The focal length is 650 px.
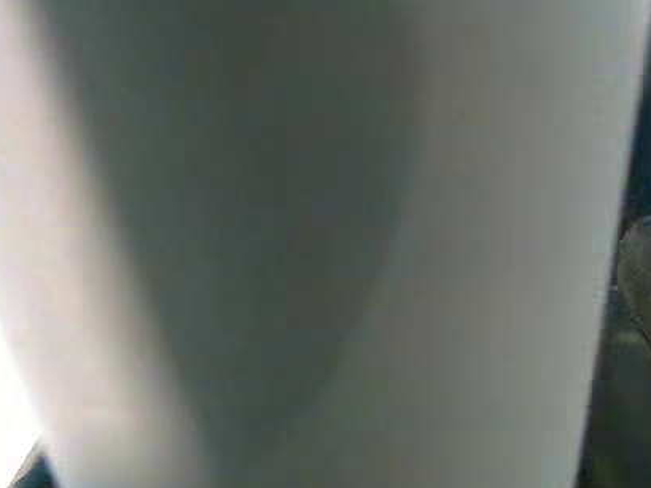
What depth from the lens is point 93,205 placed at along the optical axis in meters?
0.103

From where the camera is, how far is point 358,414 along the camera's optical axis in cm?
6.5

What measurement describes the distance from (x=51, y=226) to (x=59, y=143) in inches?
0.52

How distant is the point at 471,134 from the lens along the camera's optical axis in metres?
0.076

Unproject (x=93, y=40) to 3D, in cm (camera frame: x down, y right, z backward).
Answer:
(-3.1, -3.5, -10.0)

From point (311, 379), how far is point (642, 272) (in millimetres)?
36

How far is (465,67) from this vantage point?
76 mm

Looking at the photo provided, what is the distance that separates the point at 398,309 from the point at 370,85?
0.92 inches

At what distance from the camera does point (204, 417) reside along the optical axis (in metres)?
0.066

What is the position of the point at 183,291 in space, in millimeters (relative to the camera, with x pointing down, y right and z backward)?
(5, -15, -70)

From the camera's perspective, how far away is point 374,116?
0.066m

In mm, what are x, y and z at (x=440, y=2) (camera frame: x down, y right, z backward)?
(-28, 13, -72)

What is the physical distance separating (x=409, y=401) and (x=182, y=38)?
0.045 m

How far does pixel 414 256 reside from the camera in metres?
0.068

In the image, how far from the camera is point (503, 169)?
0.270 ft

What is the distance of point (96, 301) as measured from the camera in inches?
3.62

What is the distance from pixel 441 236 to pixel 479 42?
1.05 inches
